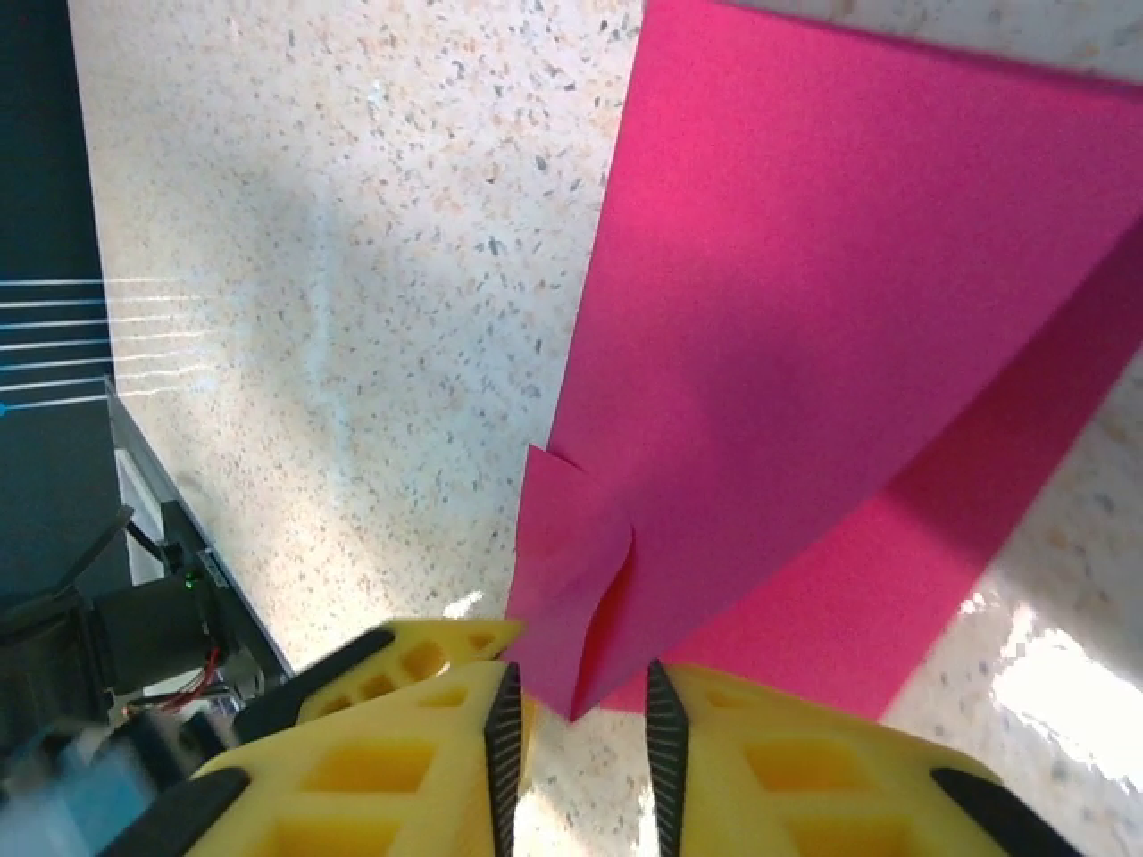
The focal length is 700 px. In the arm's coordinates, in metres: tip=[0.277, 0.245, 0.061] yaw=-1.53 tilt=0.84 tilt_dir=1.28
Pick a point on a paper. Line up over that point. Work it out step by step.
Paper: at (840, 304)
Spot straight below the gripper: (790, 581)
Gap right in the picture ≈ 0.007 m
Gap up in the picture ≈ 0.050 m
Picture right, in the arm's axes = (cos(yaw), sin(yaw)) = (cos(-1.53), sin(-1.53)) = (0.041, -0.999)
Picture up, in the arm's axes = (-sin(yaw), cos(yaw)) = (0.999, 0.041)
Move = gap right × picture right + gap up × picture up = 0.007 × (0.041, -0.999) + 0.050 × (0.999, 0.041) = (0.050, -0.005) m
New position = tip + move = (0.277, 0.245) + (0.050, -0.005) = (0.327, 0.240) m
Distance to move = √(0.050² + (-0.005)²) = 0.050 m
Lined up before the move (within 0.02 m)? 0.050 ≥ 0.02, so no
